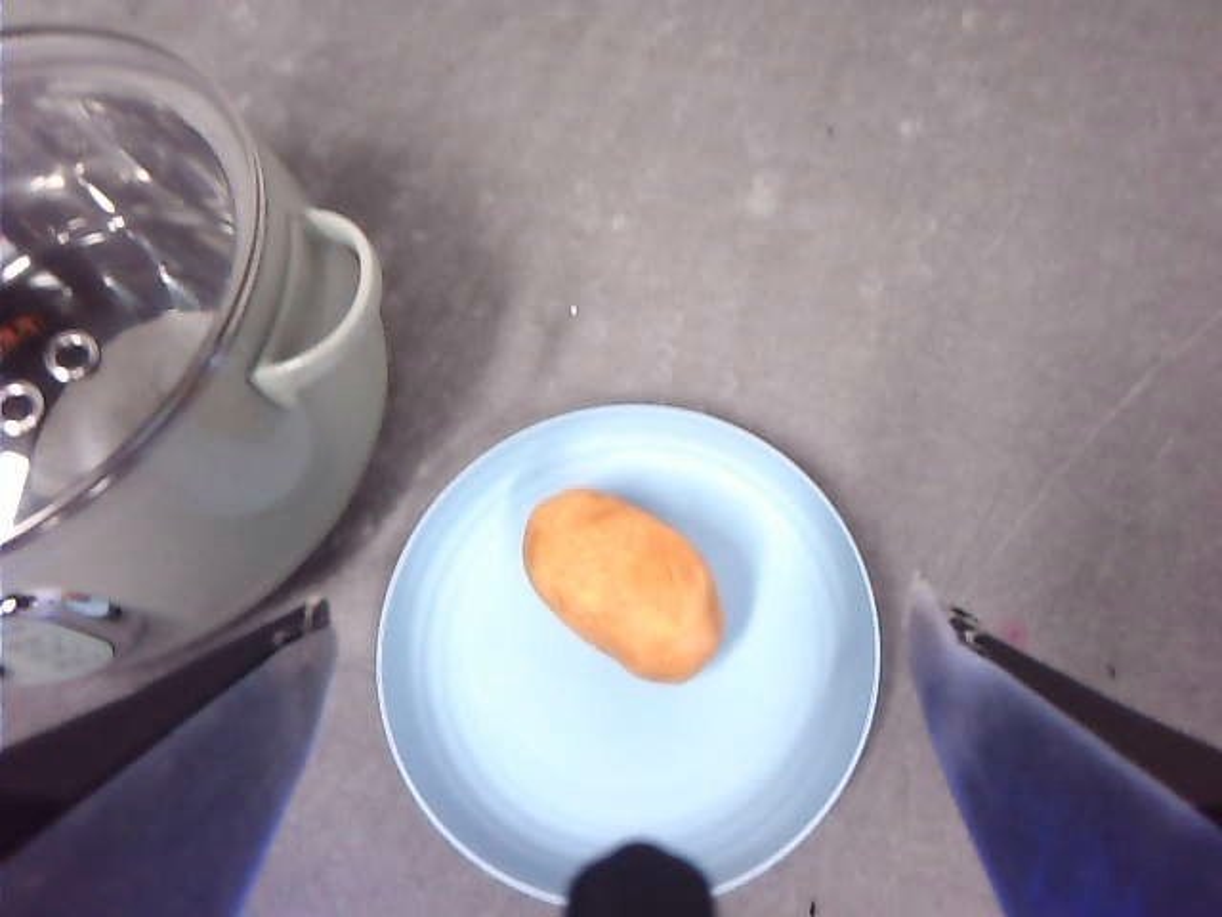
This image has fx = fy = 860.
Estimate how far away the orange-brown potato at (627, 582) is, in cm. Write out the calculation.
Real size ≈ 8.7 cm
Opposite edges: (531, 517), (718, 644)
Size in pixels = √((718 − 531)² + (644 − 517)²) = 226 px
Depth = focal length × real size / size in pixels = 860 × 8.7 / 226 = 33.1 cm
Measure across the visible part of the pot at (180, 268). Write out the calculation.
Real size ≈ 22.4 cm
Opposite edges: (193, 71), (193, 639)
Size in pixels = 639 − 71 = 568 px
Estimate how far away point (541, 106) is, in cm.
48.8
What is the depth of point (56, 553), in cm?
28.1
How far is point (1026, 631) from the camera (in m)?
0.349
